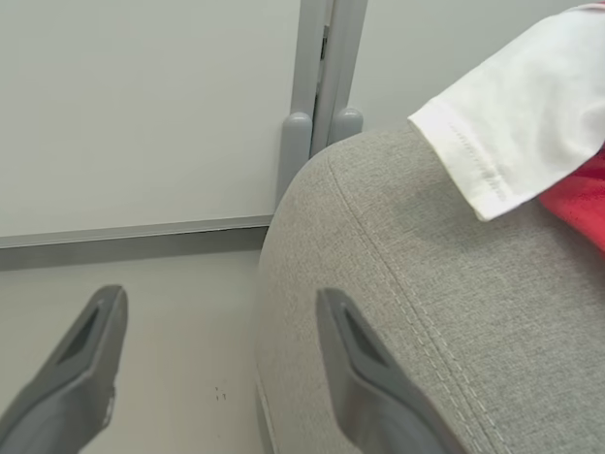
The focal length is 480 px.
Compute the depth of the spot at pixel column 398, row 405 in camera coordinates. 8.1 centimetres
How far into the scene is the spot at pixel column 128, row 102, counting from the camera? 56.6 centimetres
I want to know how far the spot at pixel column 349, row 250 is from the camera. 29.8 centimetres
